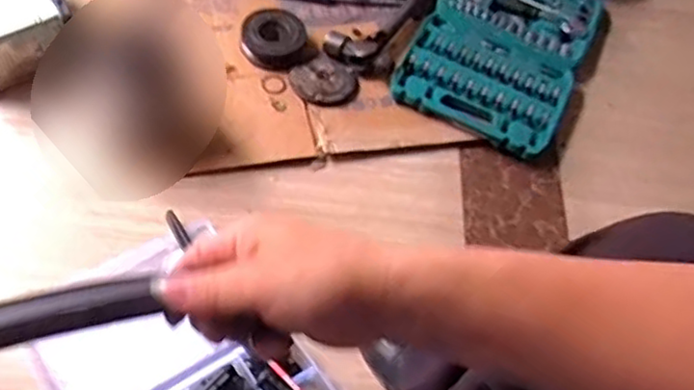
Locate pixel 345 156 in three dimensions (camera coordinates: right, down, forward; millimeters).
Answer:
(-8, -57, 1076)

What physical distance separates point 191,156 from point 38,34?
0.976 feet

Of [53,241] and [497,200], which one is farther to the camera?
[497,200]

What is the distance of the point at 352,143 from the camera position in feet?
3.551

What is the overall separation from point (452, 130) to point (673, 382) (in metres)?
0.800

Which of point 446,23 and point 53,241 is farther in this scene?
point 446,23

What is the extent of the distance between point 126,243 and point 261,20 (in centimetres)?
43.7

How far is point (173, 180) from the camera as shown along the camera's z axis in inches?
40.55

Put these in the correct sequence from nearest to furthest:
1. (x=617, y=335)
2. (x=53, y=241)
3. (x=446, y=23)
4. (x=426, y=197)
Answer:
(x=617, y=335) < (x=53, y=241) < (x=426, y=197) < (x=446, y=23)

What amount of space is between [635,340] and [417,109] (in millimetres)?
812

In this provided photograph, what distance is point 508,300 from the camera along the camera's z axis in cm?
35.2

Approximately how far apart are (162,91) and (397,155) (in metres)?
0.367

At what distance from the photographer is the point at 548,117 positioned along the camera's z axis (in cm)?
116.3

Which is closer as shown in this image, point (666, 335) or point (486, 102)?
point (666, 335)

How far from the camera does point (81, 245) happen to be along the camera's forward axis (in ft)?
3.051

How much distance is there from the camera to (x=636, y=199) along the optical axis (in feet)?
3.825

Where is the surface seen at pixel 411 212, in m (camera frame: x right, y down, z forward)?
(0.089, 0.028, 1.070)

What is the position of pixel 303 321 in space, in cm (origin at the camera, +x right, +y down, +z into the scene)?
(-2.3, 6.4, 34.7)

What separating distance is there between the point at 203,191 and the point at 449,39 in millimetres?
488

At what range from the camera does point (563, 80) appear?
1.222m

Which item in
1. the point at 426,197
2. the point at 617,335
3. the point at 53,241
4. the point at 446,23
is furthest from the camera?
the point at 446,23

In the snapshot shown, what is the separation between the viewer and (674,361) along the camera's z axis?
13.90 inches

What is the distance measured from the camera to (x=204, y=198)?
3.240 ft
